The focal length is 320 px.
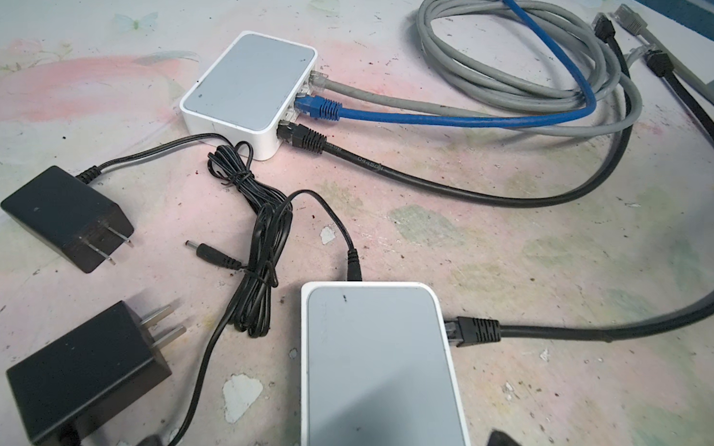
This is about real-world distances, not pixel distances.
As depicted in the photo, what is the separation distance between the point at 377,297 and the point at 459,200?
112 millimetres

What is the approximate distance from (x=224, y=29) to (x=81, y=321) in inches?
11.27

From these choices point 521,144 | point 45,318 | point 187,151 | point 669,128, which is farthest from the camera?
point 669,128

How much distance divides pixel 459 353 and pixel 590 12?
469 millimetres

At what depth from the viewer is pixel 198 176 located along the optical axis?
21.9 cm

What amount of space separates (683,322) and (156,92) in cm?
39.3

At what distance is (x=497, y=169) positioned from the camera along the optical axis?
26.8 cm

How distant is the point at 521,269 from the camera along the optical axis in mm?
216

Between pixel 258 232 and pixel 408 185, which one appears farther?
pixel 408 185

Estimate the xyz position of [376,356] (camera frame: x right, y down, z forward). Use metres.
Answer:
(0.008, 0.058, 0.145)

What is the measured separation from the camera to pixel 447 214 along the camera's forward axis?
0.765 ft

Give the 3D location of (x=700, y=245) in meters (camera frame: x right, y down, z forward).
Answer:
(0.237, 0.017, 0.253)

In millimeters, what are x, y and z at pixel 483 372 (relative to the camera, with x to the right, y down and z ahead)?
(66, 75, 173)

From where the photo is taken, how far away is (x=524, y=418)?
163 millimetres

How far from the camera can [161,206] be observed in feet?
0.656

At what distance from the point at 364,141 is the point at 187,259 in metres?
0.154

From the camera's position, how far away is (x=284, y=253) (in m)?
0.194

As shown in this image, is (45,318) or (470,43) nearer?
(45,318)

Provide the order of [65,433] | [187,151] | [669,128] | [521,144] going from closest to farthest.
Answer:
[65,433] → [187,151] → [521,144] → [669,128]

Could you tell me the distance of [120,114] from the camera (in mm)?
242

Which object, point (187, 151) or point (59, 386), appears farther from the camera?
point (187, 151)

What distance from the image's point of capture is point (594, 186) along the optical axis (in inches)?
10.45

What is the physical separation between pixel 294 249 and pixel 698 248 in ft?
0.918
